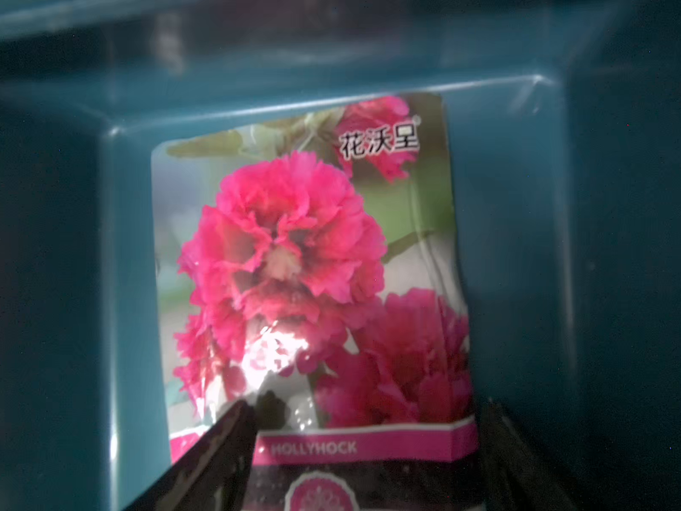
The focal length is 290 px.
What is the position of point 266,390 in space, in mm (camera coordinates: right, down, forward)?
(-25, 44, 102)

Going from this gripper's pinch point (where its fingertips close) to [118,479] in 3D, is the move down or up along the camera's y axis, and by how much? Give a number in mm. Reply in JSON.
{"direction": "down", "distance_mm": 32}

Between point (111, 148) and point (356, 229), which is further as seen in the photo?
point (111, 148)

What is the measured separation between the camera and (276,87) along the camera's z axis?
104 mm

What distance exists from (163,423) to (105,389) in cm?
2.7

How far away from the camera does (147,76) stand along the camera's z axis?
0.100 m

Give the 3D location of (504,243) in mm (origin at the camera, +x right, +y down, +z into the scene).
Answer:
(56, -4, 93)

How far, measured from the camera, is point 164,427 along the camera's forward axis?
0.115 metres

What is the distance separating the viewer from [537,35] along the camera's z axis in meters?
0.085

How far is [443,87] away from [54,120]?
0.444 feet

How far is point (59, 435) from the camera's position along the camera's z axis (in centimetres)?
10.8

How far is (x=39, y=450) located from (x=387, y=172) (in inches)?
5.81

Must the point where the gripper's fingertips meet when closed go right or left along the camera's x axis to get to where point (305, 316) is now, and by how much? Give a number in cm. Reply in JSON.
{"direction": "left", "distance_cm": 1.9}

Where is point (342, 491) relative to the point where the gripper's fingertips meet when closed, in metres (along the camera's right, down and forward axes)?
(-0.006, 0.023, 0.000)

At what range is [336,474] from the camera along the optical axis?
0.316ft

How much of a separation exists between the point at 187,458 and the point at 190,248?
0.211ft

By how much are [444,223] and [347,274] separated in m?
0.037

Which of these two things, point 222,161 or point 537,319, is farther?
point 222,161

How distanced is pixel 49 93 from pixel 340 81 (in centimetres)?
9.6

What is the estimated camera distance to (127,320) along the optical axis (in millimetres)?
119

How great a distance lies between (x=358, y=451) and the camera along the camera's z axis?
0.096 m

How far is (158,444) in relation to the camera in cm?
11.5

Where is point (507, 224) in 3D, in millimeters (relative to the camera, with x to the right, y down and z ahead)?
(57, -10, 94)

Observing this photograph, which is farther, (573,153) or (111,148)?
(111,148)

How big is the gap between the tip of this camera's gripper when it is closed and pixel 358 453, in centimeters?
1.1
